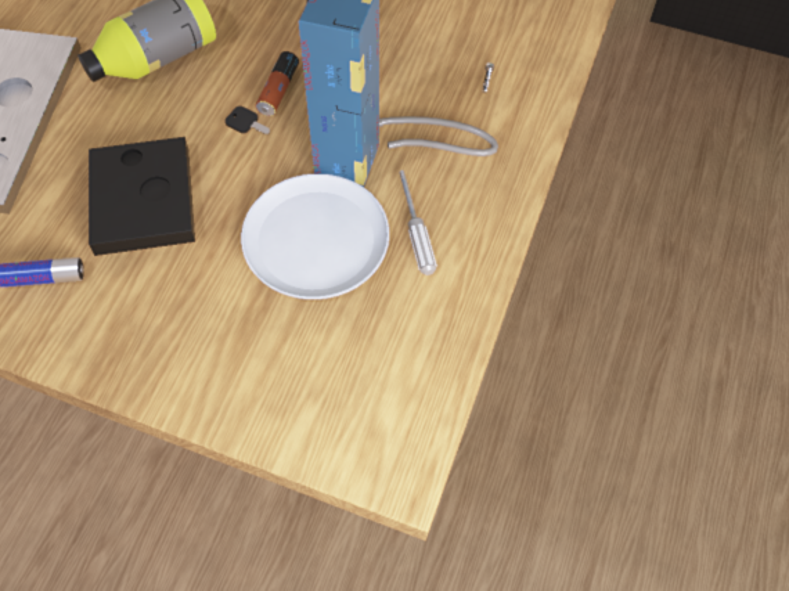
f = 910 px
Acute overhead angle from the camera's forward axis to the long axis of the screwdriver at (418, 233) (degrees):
14
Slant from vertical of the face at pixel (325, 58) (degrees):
0
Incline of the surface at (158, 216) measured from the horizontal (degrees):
0
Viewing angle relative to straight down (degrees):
29
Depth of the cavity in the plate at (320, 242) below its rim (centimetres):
0.9
